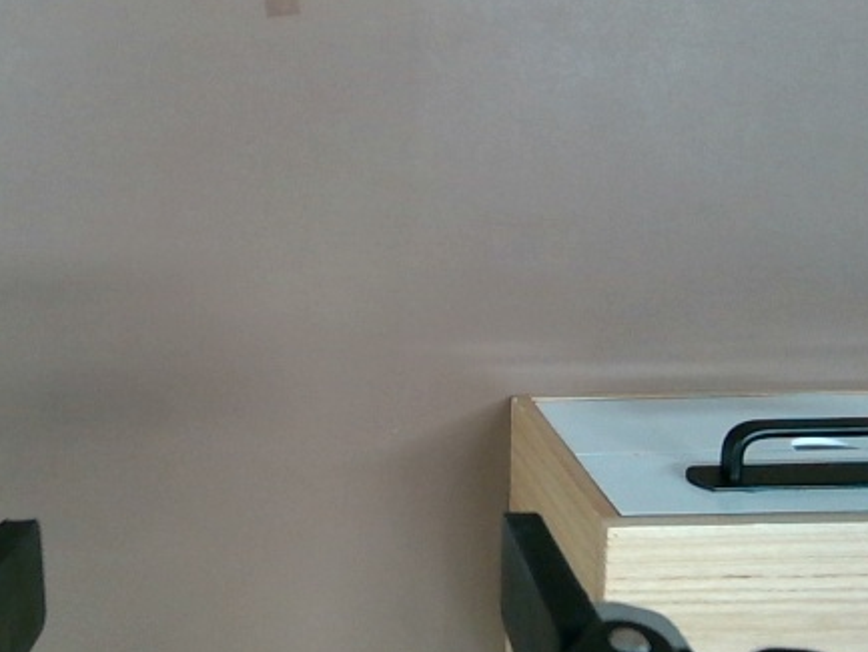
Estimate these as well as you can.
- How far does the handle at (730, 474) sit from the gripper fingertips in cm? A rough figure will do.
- 36 centimetres in a straight line.
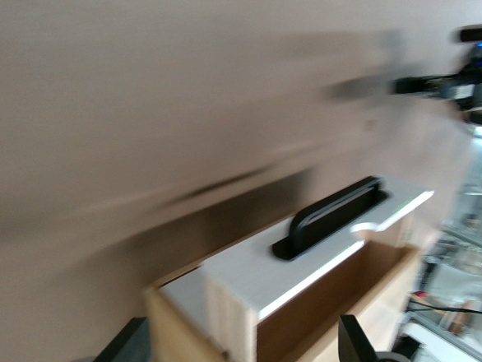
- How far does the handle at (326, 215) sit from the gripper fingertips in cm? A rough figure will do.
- 18 centimetres in a straight line.
